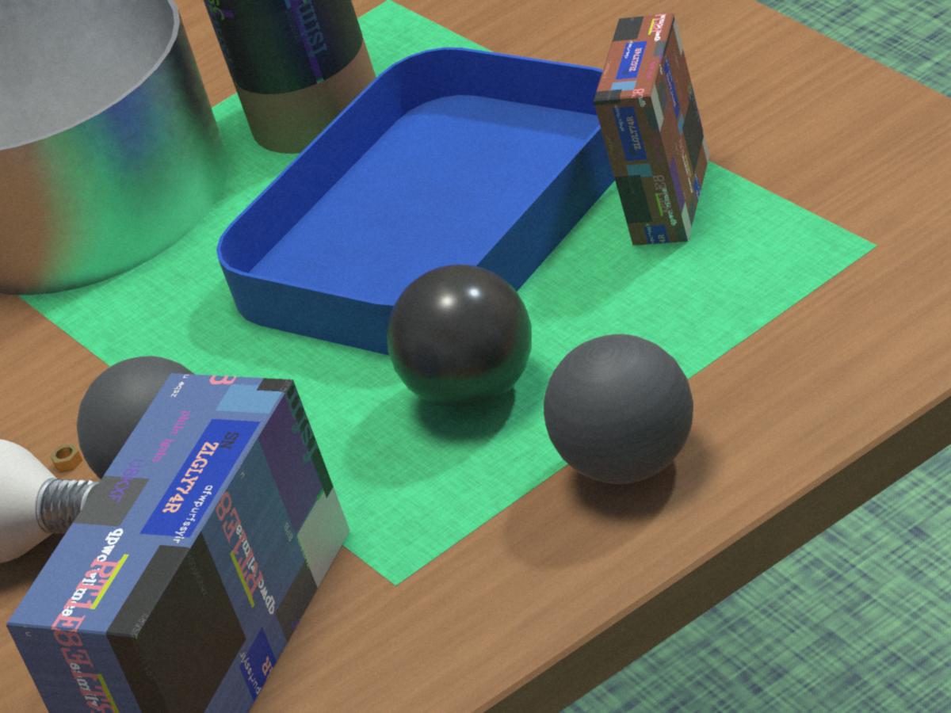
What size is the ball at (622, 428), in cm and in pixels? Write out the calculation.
Physical size ≈ 6.6 cm
Opposite edges: (600, 336), (636, 481)
Size in pixels = √((636 − 600)² + (481 − 336)²) = 149 px
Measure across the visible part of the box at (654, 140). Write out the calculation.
Physical size ≈ 11.5 cm
Opposite edges: (624, 18), (679, 242)
Size in pixels = √((679 − 624)² + (242 − 18)²) = 231 px
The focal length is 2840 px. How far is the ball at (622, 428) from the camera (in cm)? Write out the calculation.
Distance = focal length × physical size ÷ size in pixels = 2840 × 6.6 ÷ 149 = 125.8 cm
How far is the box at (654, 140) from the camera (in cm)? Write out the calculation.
Distance = focal length × physical size ÷ size in pixels = 2840 × 11.5 ÷ 231 = 141.4 cm
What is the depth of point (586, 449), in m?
1.240
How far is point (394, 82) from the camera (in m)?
1.546
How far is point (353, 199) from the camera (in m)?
1.506
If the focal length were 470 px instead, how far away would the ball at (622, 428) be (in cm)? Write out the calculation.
Distance = focal length × physical size ÷ size in pixels = 470 × 6.6 ÷ 149 = 20.8 cm
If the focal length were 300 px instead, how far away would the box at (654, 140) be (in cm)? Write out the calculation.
Distance = focal length × physical size ÷ size in pixels = 300 × 11.5 ÷ 231 = 14.9 cm
